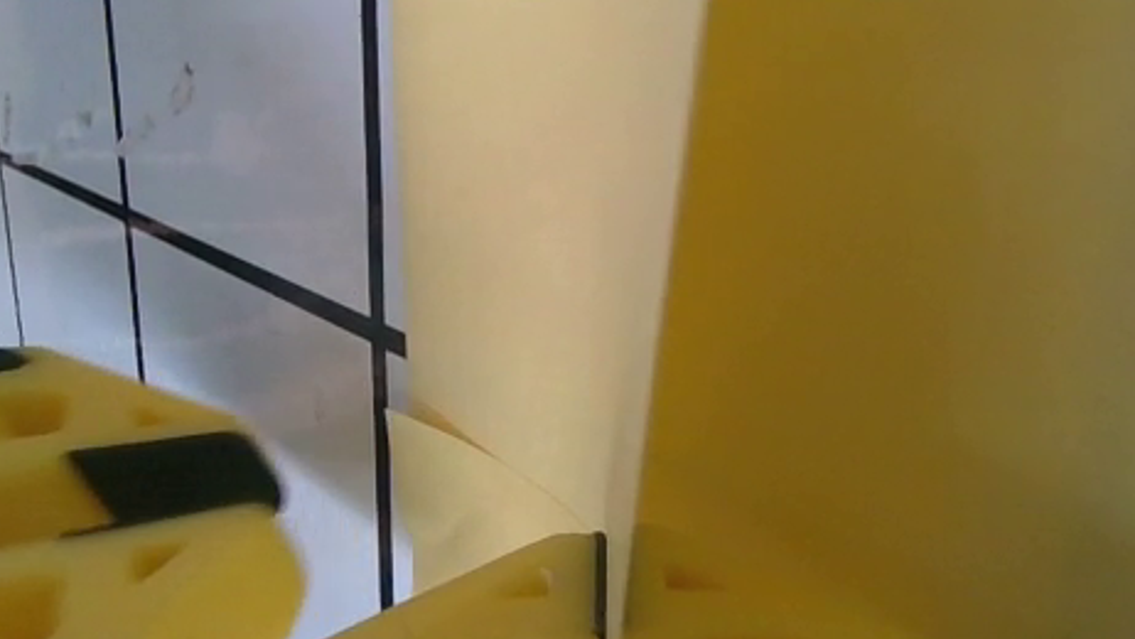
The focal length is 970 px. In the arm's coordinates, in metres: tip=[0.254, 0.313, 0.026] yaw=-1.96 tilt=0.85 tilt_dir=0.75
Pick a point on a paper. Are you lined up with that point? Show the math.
Paper: at (608, 559)
Spot straight below the gripper: (696, 543)
Gap right in the image ≈ 0.006 m (as if seen from straight overhead; perspective puts the point's pixel left of the landing spot)
Gap up in the image ≈ 0.008 m
Image right, in the arm's axes = (cos(yaw), sin(yaw)) = (cos(-1.96), sin(-1.96)) = (-0.379, -0.925)
Image up, in the arm's axes = (-sin(yaw), cos(yaw)) = (0.925, -0.379)
Move = gap right × image right + gap up × image up = 0.006 × (-0.379, -0.925) + 0.008 × (0.925, -0.379) = (0.005, -0.009) m
New position = tip + move = (0.254, 0.313) + (0.005, -0.009) = (0.259, 0.304) m
Distance to move = √(0.005² + (-0.009)²) = 0.010 m
Lined up (within 0.02 m)? 0.010 < 0.02, so yes
